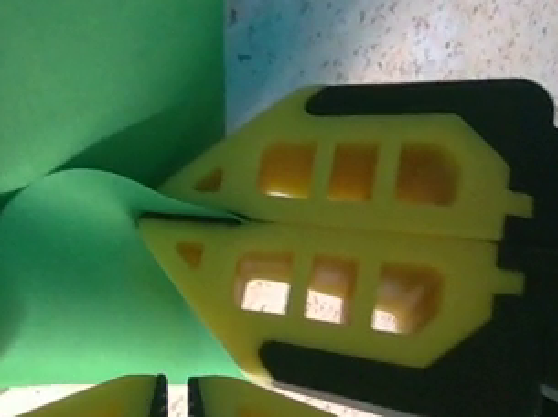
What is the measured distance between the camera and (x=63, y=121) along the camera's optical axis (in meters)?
0.11

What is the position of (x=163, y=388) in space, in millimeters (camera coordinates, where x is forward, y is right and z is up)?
(87, -14, -22)

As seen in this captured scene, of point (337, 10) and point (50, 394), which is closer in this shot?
point (50, 394)

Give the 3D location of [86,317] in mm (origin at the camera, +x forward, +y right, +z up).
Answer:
(126, -34, -20)

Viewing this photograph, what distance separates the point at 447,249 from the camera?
111 mm

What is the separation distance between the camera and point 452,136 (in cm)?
11.5

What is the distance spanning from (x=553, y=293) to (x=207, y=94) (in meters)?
0.07

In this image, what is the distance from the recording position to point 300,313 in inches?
4.50

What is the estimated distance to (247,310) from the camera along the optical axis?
0.12 m

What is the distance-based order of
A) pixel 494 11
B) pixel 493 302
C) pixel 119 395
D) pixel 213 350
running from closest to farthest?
1. pixel 119 395
2. pixel 493 302
3. pixel 213 350
4. pixel 494 11

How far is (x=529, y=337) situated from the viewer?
10.3 cm

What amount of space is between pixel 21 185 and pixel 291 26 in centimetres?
7.2

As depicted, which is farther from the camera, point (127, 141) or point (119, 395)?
point (127, 141)

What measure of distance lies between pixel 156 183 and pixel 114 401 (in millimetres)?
62

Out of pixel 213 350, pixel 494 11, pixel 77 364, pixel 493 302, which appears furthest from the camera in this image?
pixel 494 11

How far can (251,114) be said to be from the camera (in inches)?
6.09

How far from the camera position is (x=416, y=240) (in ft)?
0.37

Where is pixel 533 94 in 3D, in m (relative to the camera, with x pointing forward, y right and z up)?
(0.114, 0.038, 0.018)

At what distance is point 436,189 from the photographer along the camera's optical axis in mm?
119

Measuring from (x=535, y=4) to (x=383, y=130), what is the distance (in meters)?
0.19

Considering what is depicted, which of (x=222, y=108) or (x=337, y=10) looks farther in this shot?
(x=337, y=10)

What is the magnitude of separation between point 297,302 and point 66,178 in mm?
42
